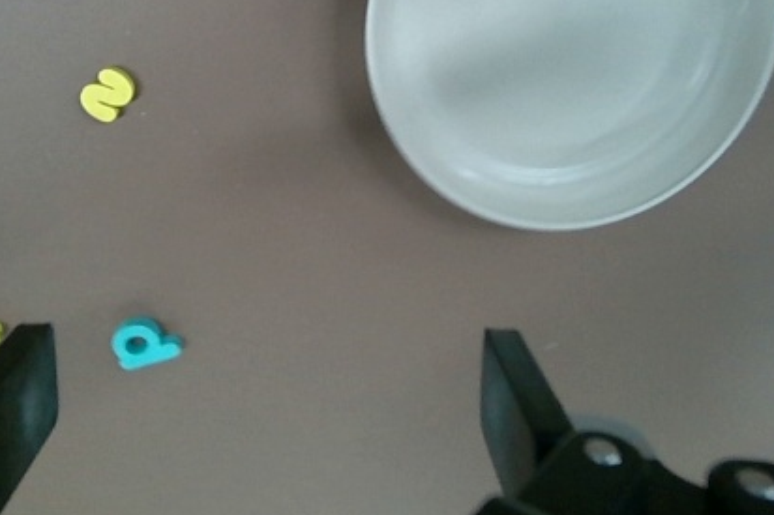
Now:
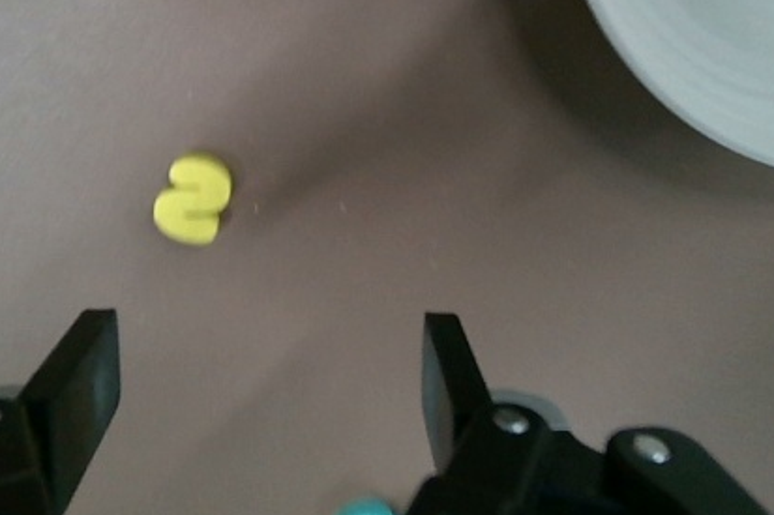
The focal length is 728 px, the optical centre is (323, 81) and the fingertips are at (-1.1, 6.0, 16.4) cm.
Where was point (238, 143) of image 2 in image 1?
[146, 70]
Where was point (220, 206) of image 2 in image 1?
[122, 103]
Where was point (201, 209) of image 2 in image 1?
[111, 101]
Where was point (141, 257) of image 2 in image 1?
[66, 116]
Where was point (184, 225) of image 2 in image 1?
[97, 107]
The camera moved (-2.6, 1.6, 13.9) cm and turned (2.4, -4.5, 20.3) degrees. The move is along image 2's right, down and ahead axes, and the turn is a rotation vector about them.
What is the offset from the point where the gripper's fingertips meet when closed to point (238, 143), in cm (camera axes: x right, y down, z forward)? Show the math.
In image 1: (146, 70)
Lens distortion: small, but the point shifts too little to triangulate reliably
Depth by eye ≈ 21.8 cm
Right of the camera = (x - centre x) · depth / focal length = (238 - 323) · 21.8 / 728 = -2.5 cm
Down from the camera = (y - centre y) · depth / focal length = (143 - 81) · 21.8 / 728 = 1.9 cm
Offset = (right, down, depth) - fingertips = (-2.5, 1.9, 21.8) - (-1.1, 6.0, 16.4) = (-1.4, -4.1, 5.4) cm
Is that point where the fingertips would close? no
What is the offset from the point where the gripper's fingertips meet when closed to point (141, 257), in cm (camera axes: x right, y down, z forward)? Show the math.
In image 1: (66, 116)
Lens distortion: small
With the camera's turn undone = (66, 116) rotated by (-2.4, 4.5, -20.3) degrees = (159, 221)
Parallax in y = 221 - 257 = -36 px
Pixels from centre = 221 - 81 = 140 px
Depth = (focal length · move down - pixels from centre · move ahead) / parallax = (728 · 1.6 - 140 · 13.9) / (-36) = (1164.8 - 1946) / (-36) = -781.2 / (-36) = 21.7 cm
Right of the camera = (x - centre x) · depth / focal length = (141 - 323) · 21.7 / 728 = -5.4 cm
Down from the camera = (y - centre y) · depth / focal length = (257 - 81) · 21.7 / 728 = 5.2 cm
Offset = (right, down, depth) - fingertips = (-5.4, 5.2, 21.7) - (-1.1, 6.0, 16.4) = (-4.3, -0.8, 5.3) cm
Is that point where the fingertips would close? no
